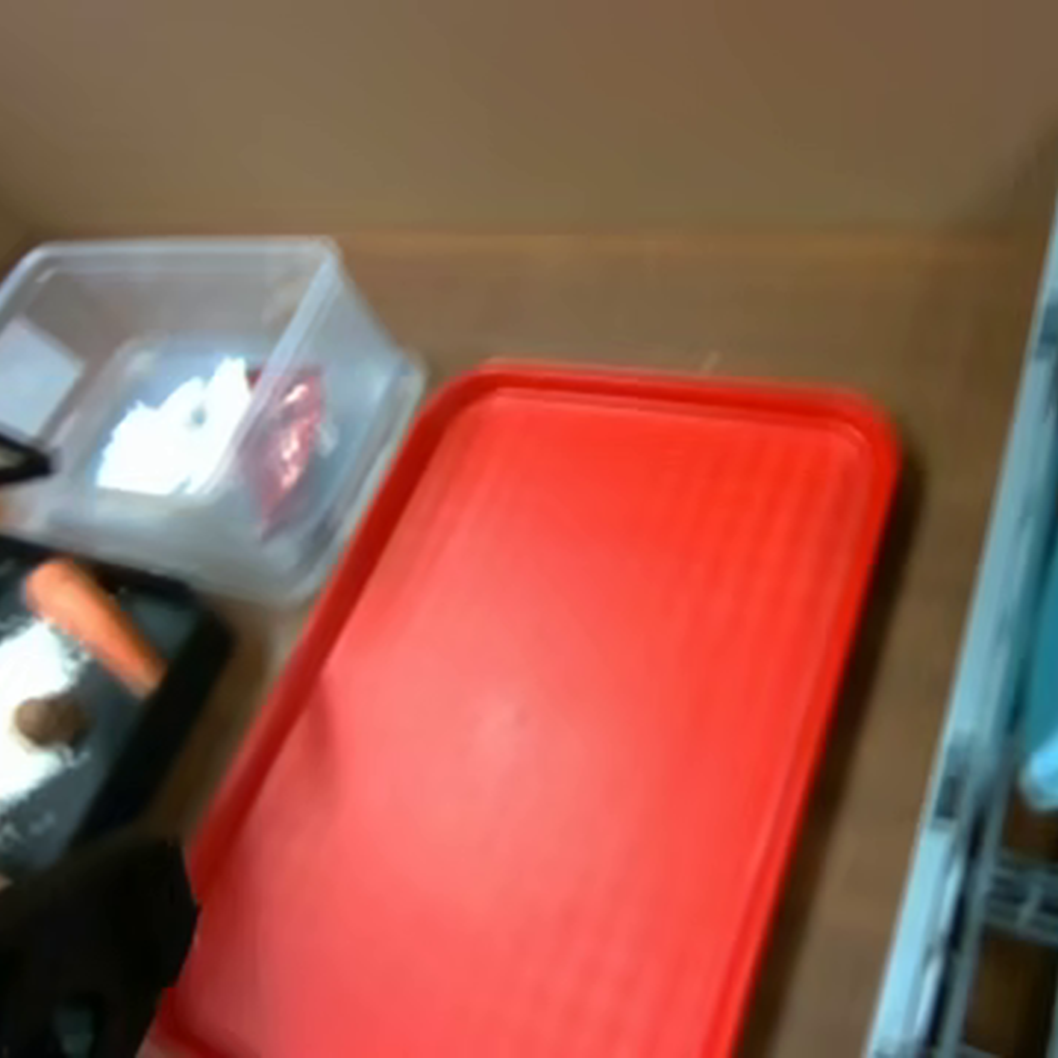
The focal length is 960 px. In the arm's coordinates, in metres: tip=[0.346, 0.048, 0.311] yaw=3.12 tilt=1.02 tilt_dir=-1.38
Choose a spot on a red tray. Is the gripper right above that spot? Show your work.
Red tray: pixel (498, 836)
Where the gripper would land: (895, 1052)
Gap right in the image: about -0.173 m
Gap up in the image: about 0.092 m
Image right, in the arm's axes = (cos(yaw), sin(yaw)) = (cos(3.12), sin(3.12)) = (-1.000, 0.022)
Image up, in the arm's axes = (-sin(yaw), cos(yaw)) = (-0.022, -1.000)
Move = gap right * image right + gap up * image up = -0.173 * (-1.000, 0.022) + 0.092 * (-0.022, -1.000) = (0.171, -0.096) m
Target = tip + move = (0.346, 0.048) + (0.171, -0.096) = (0.517, -0.048) m
Length of the move = sqrt(0.171^2 + (-0.096)^2) = 0.196 m
Lined up (within 0.02 m)? 0.196 >= 0.02, so no
